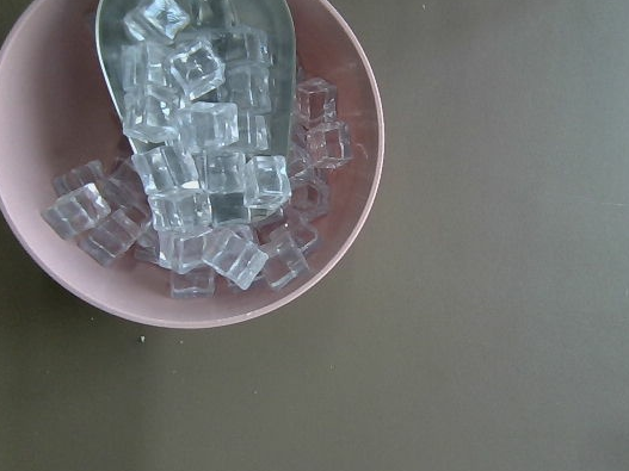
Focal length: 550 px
From the camera, how far is the surface at (301,375)? Reply in plain English.
Answer: From the viewpoint of this photo, the surface at (301,375) is 15.2 inches away.
I'd like the distance from the camera to the surface at (239,233). Reply in plain English.
Answer: The z-distance from the camera to the surface at (239,233) is 12.0 inches.
Kindly provide the distance between the surface at (111,169) and the surface at (239,233). Reply in plain English.
Answer: The surface at (239,233) lies at a distance from the surface at (111,169) of about 3.6 inches.
So how far away from us is the surface at (111,169) in this picture? Reply in plain English.
Answer: The depth of the surface at (111,169) is 13.1 inches.
How much distance separates the camera from the surface at (494,400)? Reply in plain English.
Answer: The scene depth at the surface at (494,400) is 15.7 inches.
